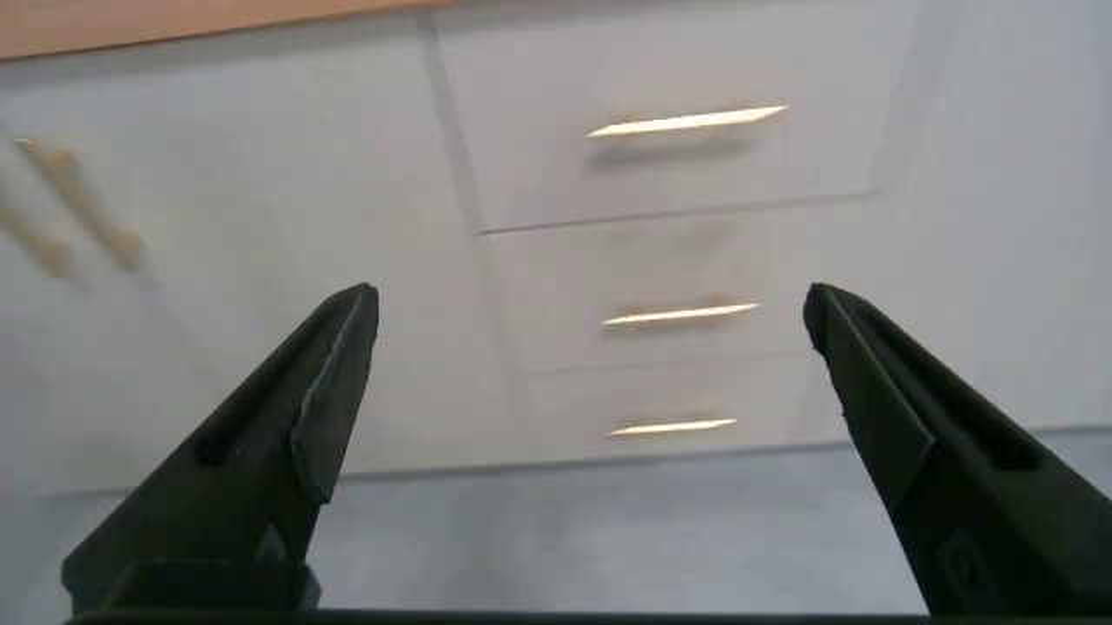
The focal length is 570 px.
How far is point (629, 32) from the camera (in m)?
0.44
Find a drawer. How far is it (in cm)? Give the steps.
Position in the image: (565, 68)
Edges: (458, 119), (893, 86)
Size in pixels = sqrt((893 - 458)**2 + (119 - 86)**2) = 436 px
Actual size ~ 36.6 cm
Distance from the camera = focal length * actual size / size in pixels = 570 * 36.6 / 436 = 47.8 cm
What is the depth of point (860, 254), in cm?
59.1
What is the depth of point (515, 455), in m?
0.86
